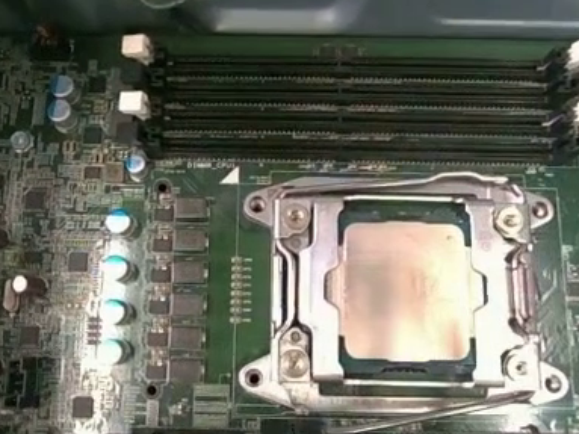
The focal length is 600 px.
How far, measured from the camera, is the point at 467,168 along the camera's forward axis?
0.207 m

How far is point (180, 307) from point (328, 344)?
0.156ft

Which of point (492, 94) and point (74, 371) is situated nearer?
point (74, 371)

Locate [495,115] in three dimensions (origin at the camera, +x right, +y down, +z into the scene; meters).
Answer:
(0.070, -0.034, 0.208)

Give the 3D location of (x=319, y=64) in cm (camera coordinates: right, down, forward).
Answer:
(1.0, -5.3, 20.9)

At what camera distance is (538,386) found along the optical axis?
7.41 inches

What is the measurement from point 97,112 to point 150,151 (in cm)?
2.7

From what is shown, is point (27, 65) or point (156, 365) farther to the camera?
point (27, 65)

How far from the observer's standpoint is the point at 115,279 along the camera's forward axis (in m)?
0.186

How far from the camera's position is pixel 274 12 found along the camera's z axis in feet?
0.688

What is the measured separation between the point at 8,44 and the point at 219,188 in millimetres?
94

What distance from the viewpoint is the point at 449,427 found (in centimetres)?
18.7

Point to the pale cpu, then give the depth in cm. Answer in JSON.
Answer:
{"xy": [401, 289], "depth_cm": 18.9}

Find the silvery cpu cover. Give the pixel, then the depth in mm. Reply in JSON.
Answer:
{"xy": [306, 303], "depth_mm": 189}

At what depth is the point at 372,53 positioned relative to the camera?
213 millimetres

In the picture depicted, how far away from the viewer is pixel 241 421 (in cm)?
18.6

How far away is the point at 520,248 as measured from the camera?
196 millimetres

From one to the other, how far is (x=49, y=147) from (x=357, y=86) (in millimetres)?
108
